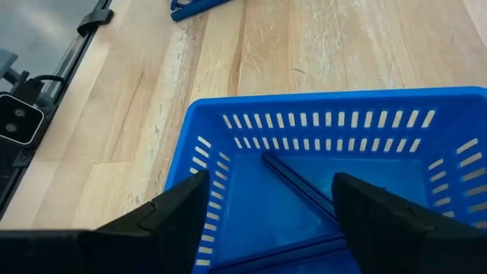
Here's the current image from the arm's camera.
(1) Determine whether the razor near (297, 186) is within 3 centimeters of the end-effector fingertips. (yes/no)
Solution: no
